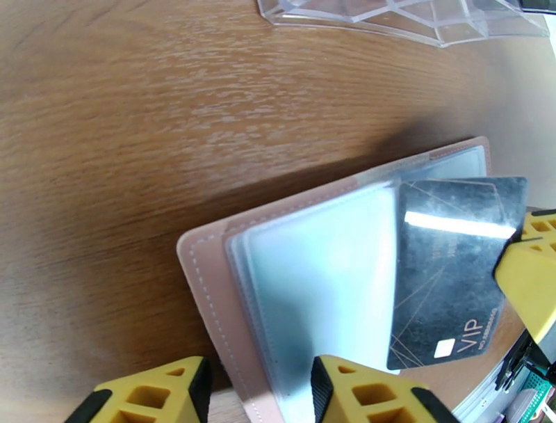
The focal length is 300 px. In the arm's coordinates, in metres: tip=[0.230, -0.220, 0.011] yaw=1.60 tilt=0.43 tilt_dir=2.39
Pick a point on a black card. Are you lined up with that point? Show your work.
Black card: at (456, 223)
Going straight down, the gripper lands at: (268, 358)
Offset right in the picture ≈ 0.062 m
Offset up in the picture ≈ 0.047 m
Picture right, in the arm's axes = (cos(yaw), sin(yaw)) = (cos(1.60), sin(1.60)) = (-0.029, 1.000)
Picture up, in the arm's axes = (-sin(yaw), cos(yaw)) = (-1.000, -0.029)
Move = offset right * picture right + offset up * picture up = 0.062 * (-0.029, 1.000) + 0.047 * (-1.000, -0.029) = (-0.049, 0.061) m
Goal = tip + move = (0.230, -0.220) + (-0.049, 0.061) = (0.181, -0.159) m
Distance to move = sqrt((-0.049)^2 + 0.061^2) = 0.078 m
Lined up (within 0.02 m)? 0.078 >= 0.02, so no
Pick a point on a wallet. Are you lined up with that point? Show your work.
Wallet: at (282, 296)
Going straight down, the gripper lands at: (268, 358)
Offset right in the picture ≈ 0.005 m
Offset up in the picture ≈ 0.024 m
Picture right, in the arm's axes = (cos(yaw), sin(yaw)) = (cos(1.60), sin(1.60)) = (-0.029, 1.000)
Picture up, in the arm's axes = (-sin(yaw), cos(yaw)) = (-1.000, -0.029)
Move = offset right * picture right + offset up * picture up = 0.005 * (-0.029, 1.000) + 0.024 * (-1.000, -0.029) = (-0.024, 0.004) m
Goal = tip + move = (0.230, -0.220) + (-0.024, 0.004) = (0.206, -0.216) m
Distance to move = sqrt((-0.024)^2 + 0.004^2) = 0.024 m
Lined up (within 0.02 m)? 0.024 >= 0.02, so no
